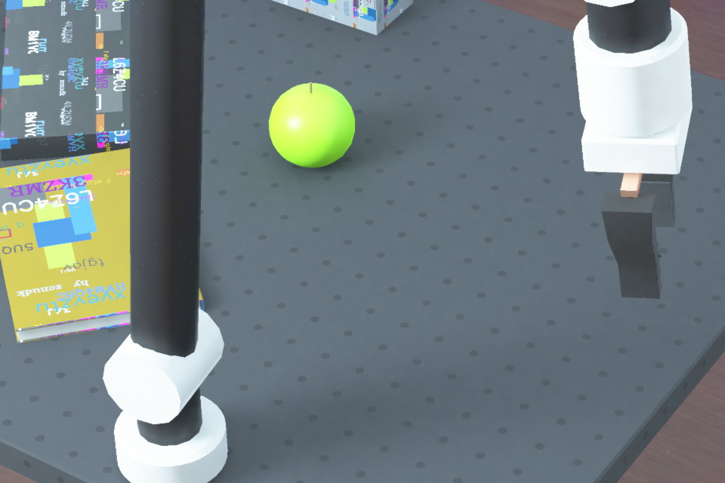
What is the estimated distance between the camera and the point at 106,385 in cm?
175.0

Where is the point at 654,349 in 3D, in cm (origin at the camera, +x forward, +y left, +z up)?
(190.9, -23.0, -8.5)

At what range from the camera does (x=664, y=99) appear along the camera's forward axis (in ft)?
4.579

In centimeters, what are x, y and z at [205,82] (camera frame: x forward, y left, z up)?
(221.3, 14.3, 14.5)

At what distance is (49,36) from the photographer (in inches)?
87.96

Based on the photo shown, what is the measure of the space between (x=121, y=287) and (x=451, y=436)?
12.25 inches

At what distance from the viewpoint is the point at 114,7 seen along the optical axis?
227.2 cm

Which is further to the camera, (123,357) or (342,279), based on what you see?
(342,279)

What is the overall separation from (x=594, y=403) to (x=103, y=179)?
0.488 metres

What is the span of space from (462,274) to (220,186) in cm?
24.0

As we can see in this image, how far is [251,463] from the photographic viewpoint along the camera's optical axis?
181.5 centimetres

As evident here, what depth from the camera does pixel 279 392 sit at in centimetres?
187.7

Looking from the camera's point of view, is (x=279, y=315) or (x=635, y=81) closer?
(x=635, y=81)

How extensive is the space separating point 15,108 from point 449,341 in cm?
48.0

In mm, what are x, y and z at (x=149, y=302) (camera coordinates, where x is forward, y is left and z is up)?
(1695, 149, -43)

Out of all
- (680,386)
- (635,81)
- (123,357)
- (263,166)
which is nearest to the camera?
(635,81)

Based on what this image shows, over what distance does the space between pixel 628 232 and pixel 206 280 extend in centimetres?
63.2

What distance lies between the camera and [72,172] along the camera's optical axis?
2.086 meters

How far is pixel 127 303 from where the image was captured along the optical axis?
194.6cm

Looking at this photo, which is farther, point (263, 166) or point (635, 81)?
point (263, 166)

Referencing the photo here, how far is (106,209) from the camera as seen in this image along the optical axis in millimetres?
2044

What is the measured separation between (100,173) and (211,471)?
1.274 feet

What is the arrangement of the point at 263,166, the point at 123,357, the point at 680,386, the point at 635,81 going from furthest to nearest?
the point at 263,166
the point at 680,386
the point at 123,357
the point at 635,81
